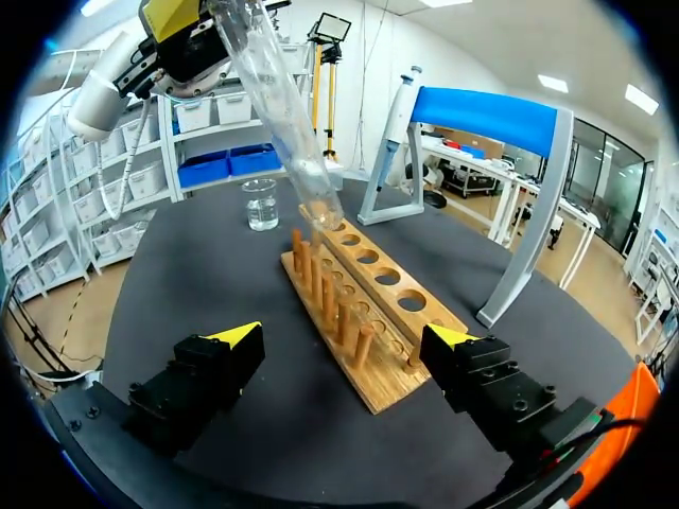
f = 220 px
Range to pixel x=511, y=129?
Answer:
0.180 m, roughly.
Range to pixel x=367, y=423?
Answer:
0.143 m, roughly.
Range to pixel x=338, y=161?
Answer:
2.509 m, roughly.
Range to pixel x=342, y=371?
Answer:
0.187 m, roughly.
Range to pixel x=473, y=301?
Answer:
0.260 m, roughly.
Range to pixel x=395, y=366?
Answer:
0.178 m, roughly.
